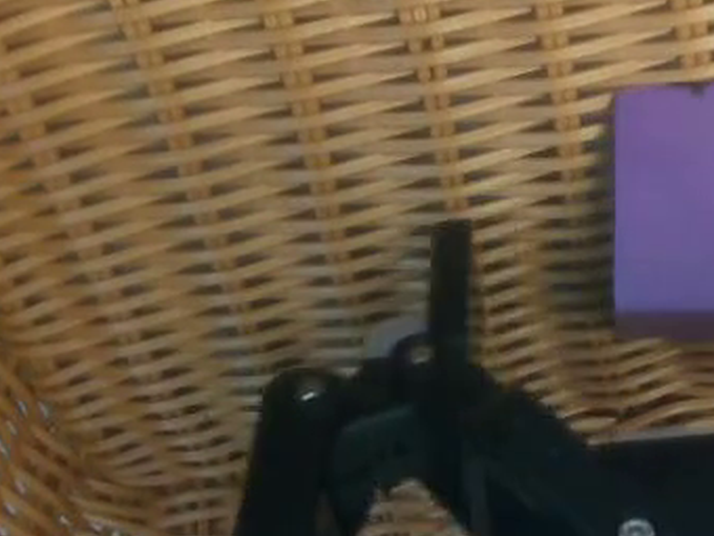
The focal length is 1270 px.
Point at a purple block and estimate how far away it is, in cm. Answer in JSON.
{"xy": [694, 150], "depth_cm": 24.1}
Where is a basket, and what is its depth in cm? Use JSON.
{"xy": [133, 160], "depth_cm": 24.9}
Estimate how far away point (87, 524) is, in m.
0.30
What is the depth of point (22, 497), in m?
0.28
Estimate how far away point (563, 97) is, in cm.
24.5
